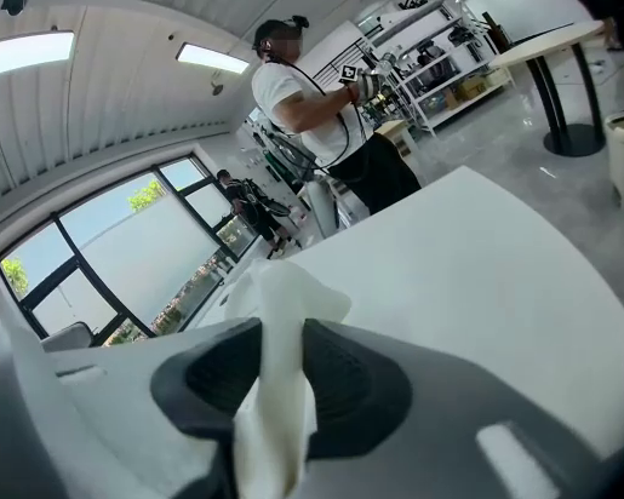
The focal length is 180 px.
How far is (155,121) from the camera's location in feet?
5.31

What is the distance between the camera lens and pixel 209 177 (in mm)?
2765

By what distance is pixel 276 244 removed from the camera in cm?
292.7

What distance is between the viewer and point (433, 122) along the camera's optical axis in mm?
2106

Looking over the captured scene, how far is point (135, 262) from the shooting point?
165.6cm

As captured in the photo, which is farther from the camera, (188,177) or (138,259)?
(188,177)

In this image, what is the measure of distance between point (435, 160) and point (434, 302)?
7.558 ft

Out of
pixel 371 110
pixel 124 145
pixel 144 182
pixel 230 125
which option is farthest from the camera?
pixel 371 110

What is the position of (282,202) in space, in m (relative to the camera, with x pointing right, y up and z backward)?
(-0.492, 0.801, -3.027)

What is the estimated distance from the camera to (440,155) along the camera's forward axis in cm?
175.5

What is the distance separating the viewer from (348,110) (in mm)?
634

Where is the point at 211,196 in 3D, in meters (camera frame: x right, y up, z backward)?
(-1.737, 0.894, -2.768)

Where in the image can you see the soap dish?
[280, 367]

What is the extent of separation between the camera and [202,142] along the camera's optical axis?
249.6 centimetres

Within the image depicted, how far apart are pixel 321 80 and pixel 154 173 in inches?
184.38

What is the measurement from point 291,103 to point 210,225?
2.62m

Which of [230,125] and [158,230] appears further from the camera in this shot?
[230,125]

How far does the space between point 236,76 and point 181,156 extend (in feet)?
5.46
